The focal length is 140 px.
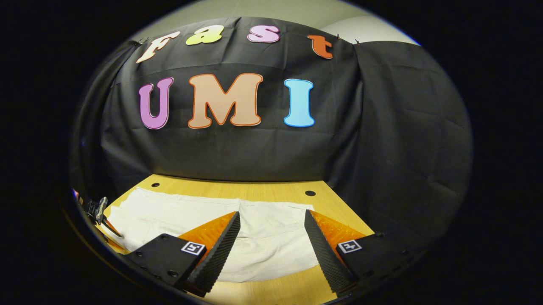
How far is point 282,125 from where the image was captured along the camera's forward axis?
0.60 m

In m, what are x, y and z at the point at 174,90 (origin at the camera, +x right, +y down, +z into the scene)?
(-0.445, -0.339, 0.427)

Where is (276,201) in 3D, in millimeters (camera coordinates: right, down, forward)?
(17, 209, 521)

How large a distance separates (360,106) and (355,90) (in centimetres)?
12.1

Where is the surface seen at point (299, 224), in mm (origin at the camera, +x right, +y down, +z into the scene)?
(87, 251, 380)

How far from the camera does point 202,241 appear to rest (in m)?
0.08

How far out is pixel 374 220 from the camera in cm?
55.0

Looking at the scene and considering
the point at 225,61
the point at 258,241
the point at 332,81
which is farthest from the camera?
the point at 332,81

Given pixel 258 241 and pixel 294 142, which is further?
pixel 294 142

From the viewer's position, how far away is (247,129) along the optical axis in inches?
22.60

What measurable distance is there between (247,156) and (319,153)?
1.172ft

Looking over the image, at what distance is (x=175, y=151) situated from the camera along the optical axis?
539 mm

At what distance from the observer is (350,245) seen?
2.57 inches

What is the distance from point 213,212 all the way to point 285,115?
0.53m

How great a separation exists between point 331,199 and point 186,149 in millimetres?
714

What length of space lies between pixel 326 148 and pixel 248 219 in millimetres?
532

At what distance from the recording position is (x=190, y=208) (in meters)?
0.39

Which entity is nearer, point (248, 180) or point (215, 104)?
point (215, 104)

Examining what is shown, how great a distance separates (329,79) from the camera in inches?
23.20

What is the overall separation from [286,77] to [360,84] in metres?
0.52

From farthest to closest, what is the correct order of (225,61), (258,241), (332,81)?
(332,81), (225,61), (258,241)

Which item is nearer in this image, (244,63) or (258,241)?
(258,241)

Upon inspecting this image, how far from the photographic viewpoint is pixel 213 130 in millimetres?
547
